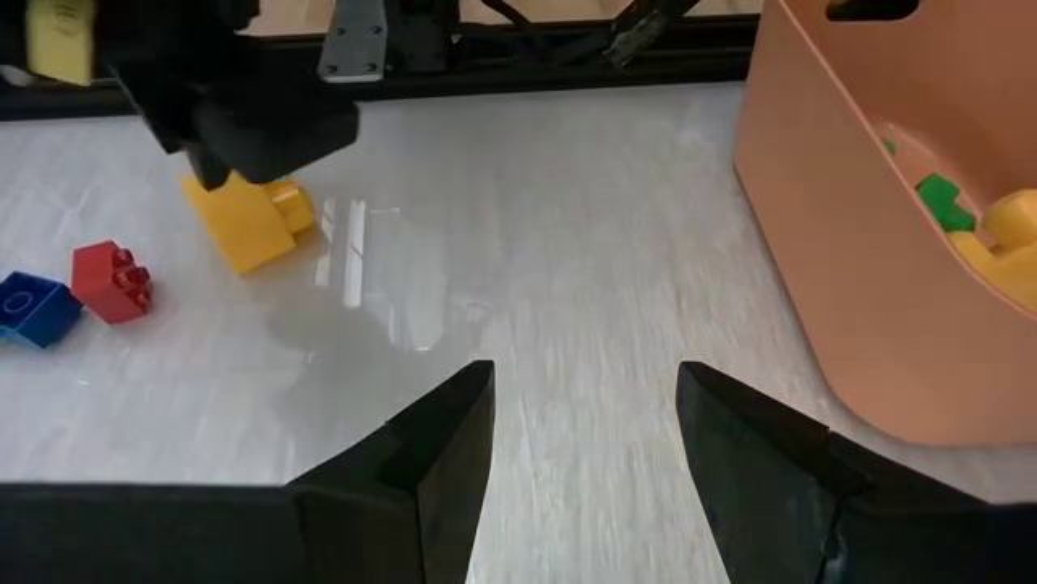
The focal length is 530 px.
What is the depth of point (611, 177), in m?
0.368
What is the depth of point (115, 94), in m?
0.395
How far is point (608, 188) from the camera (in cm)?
36.1
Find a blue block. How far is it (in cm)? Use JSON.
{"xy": [33, 309], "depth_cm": 27.8}
